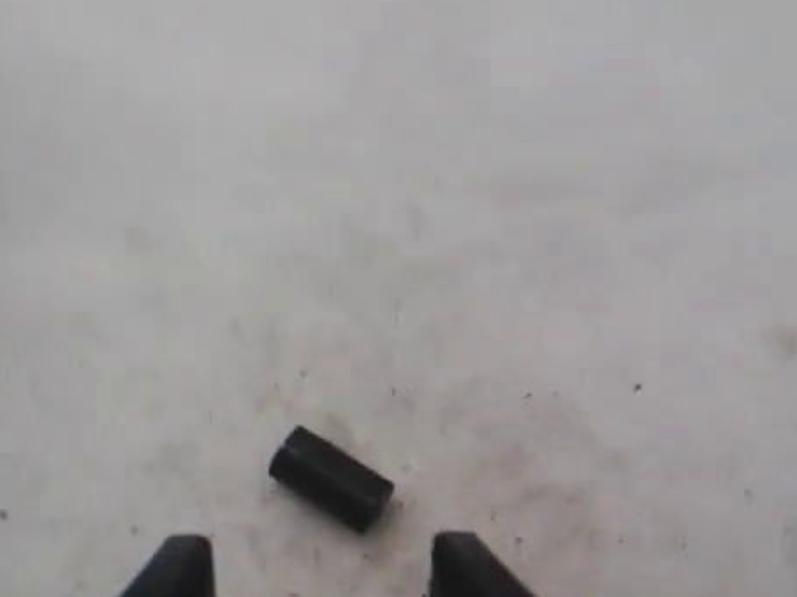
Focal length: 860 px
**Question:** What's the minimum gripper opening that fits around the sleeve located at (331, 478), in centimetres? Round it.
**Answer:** 2 centimetres.

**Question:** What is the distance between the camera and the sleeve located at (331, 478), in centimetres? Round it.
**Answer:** 26 centimetres.

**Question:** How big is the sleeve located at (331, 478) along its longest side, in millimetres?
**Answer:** 38 millimetres.

